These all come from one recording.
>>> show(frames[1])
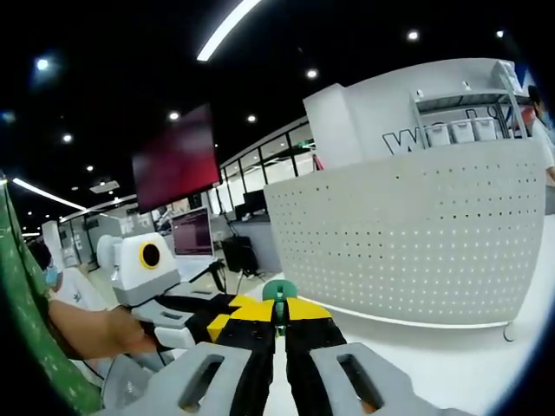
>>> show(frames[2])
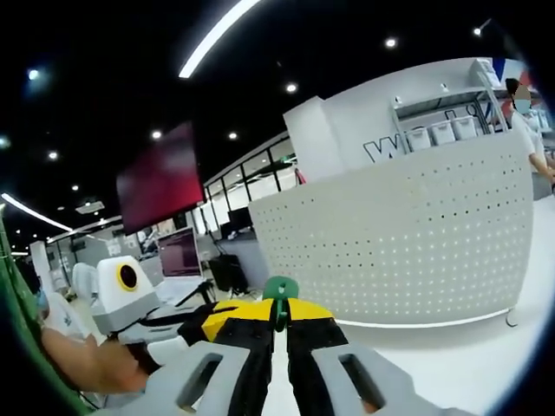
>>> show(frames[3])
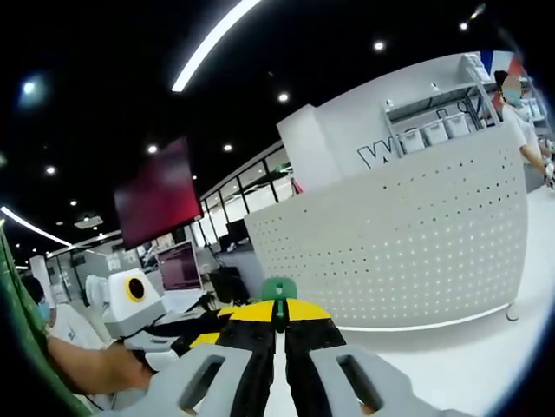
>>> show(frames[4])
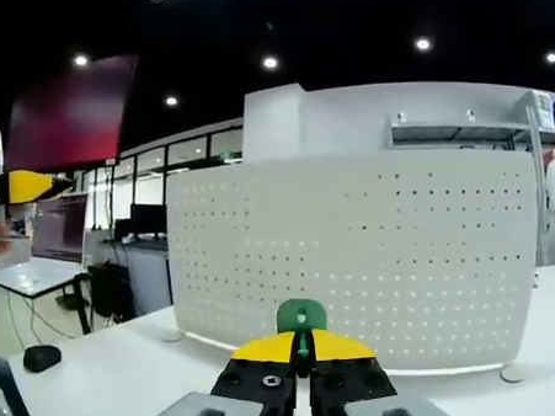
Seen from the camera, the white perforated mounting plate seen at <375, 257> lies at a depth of 0.37 metres.
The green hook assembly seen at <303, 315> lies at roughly 0.13 metres from the camera.
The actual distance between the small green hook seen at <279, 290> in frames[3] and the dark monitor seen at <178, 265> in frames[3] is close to 0.83 metres.
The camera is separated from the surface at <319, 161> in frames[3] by 2.60 metres.
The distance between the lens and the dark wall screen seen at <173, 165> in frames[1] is 0.68 metres.
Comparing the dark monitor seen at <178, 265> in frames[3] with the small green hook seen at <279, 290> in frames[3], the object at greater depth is the dark monitor.
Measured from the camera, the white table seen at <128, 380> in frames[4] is 0.32 metres away.
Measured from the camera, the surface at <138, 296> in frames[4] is 2.17 metres away.
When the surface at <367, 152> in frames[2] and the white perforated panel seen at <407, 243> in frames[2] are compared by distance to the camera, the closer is the white perforated panel seen at <407, 243> in frames[2].
